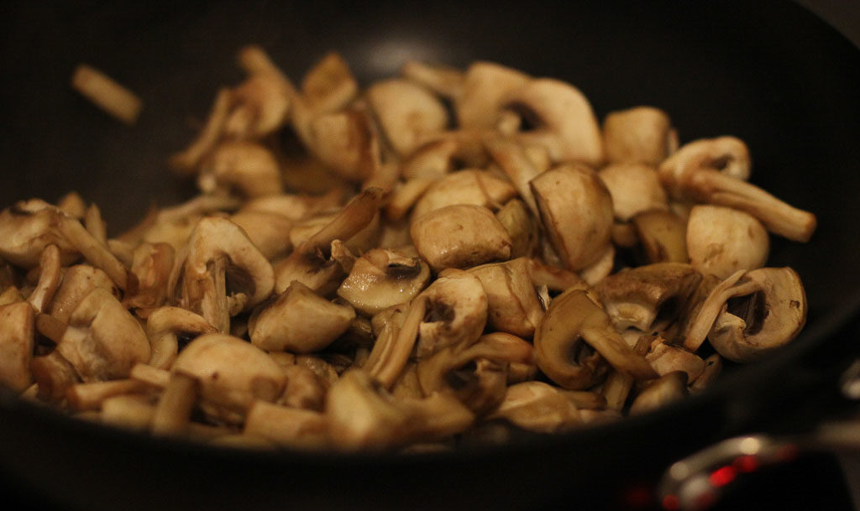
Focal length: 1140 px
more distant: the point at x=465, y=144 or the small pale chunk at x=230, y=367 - the point at x=465, y=144
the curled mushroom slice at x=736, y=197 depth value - 33.4 cm
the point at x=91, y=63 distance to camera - 39.3 cm
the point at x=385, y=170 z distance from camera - 36.7 cm
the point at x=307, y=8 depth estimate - 41.8 cm
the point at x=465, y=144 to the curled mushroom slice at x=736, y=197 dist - 8.7 cm
